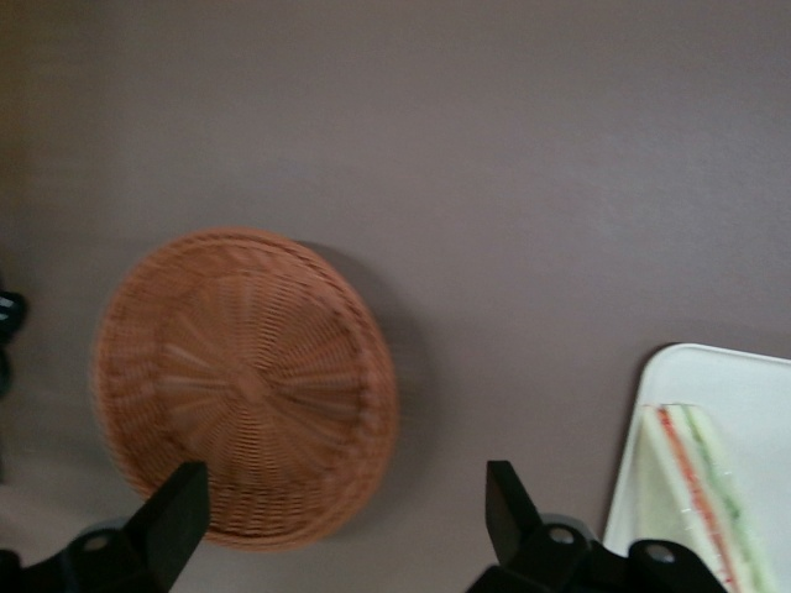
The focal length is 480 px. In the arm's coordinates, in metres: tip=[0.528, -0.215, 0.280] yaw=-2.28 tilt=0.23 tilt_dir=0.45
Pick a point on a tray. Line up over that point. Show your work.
Tray: pixel (754, 395)
Where the gripper would land: (448, 338)
Gap right in the picture: about 0.246 m
Gap up in the picture: about -0.042 m
Picture right, in the arm's axes = (cos(yaw), sin(yaw)) = (cos(-2.28), sin(-2.28)) = (-0.651, -0.759)
Picture up, in the arm's axes = (-sin(yaw), cos(yaw)) = (0.759, -0.651)
Move = gap right * picture right + gap up * picture up = 0.246 * (-0.651, -0.759) + (-0.042) * (0.759, -0.651) = (-0.192, -0.159) m
New position = tip + move = (0.528, -0.215) + (-0.192, -0.159) = (0.336, -0.374) m
Length of the move = sqrt((-0.192)^2 + (-0.159)^2) = 0.249 m
Lined up before moving (within 0.02 m)? 0.249 >= 0.02, so no
